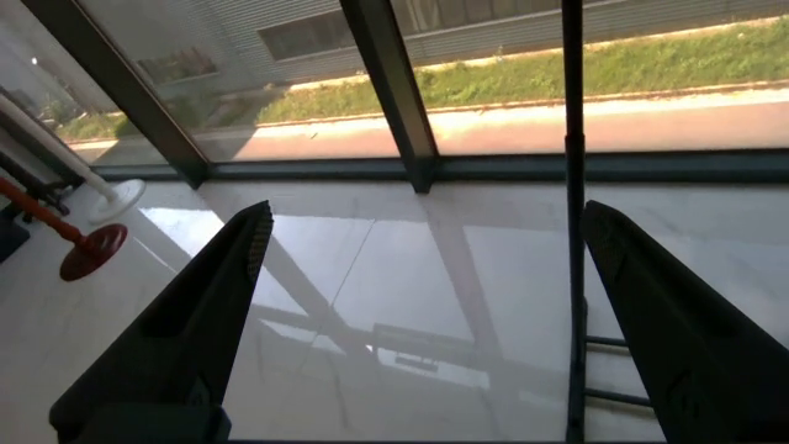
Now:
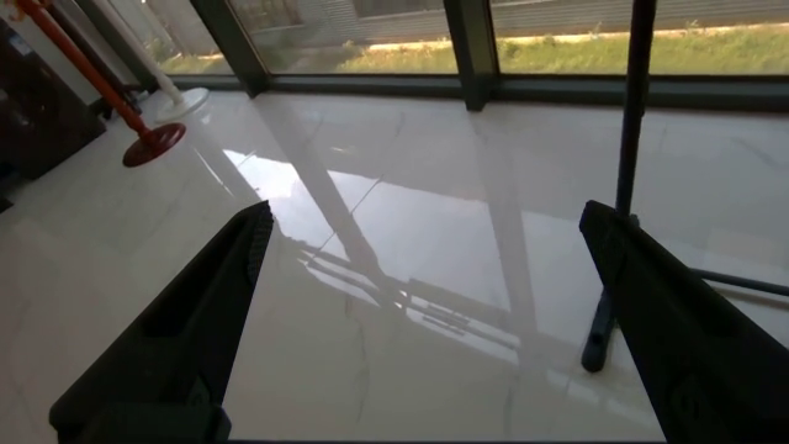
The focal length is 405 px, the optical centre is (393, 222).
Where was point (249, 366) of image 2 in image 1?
out of view
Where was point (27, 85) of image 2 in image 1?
out of view
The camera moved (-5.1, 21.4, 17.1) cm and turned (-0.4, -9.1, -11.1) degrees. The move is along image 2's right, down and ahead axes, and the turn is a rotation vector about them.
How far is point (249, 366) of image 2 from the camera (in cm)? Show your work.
In image 1: out of view, so can't triangulate
Depth by eye ≈ 143.5 cm
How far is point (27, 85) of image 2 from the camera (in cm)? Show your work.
In image 1: out of view, so can't triangulate
Depth by eye ≈ 312.5 cm
